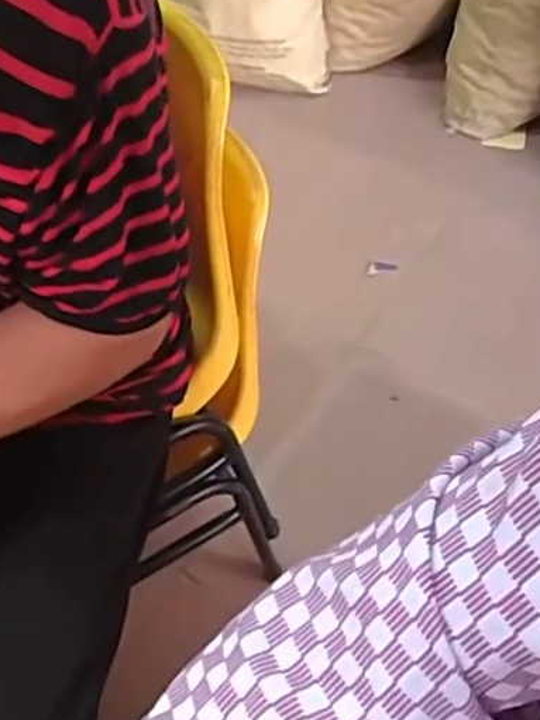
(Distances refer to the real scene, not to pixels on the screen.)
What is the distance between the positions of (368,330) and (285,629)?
1.41m

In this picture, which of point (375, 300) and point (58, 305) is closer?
point (58, 305)

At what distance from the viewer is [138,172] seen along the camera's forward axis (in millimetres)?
480

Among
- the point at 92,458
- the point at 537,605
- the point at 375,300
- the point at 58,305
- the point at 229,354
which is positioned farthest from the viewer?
the point at 375,300

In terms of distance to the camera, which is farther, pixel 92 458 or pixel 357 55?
pixel 357 55

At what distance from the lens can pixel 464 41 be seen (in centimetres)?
158.4

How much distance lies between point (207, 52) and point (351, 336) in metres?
1.14

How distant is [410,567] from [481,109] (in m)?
1.53

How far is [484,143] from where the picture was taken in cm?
166.7

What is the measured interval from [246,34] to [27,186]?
1.33 meters

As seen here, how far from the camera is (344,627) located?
30.5 centimetres

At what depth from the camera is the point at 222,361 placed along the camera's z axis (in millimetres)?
779

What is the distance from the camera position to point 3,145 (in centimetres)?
45.1

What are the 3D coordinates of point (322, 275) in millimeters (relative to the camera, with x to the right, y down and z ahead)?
(107, -173, 1674)

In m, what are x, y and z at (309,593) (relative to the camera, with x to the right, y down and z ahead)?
(0.016, 0.094, 0.323)

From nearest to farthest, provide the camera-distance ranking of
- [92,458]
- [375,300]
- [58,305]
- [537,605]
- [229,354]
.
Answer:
[537,605]
[58,305]
[92,458]
[229,354]
[375,300]

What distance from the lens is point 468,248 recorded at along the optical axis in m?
1.68

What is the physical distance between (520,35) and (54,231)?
1.31 meters

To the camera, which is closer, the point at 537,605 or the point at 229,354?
the point at 537,605

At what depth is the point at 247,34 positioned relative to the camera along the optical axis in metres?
1.67

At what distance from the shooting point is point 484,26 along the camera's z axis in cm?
154.4

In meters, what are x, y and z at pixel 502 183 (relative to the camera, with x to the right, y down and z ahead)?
(0.468, -0.354, 1.638)

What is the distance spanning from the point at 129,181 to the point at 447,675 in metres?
0.33
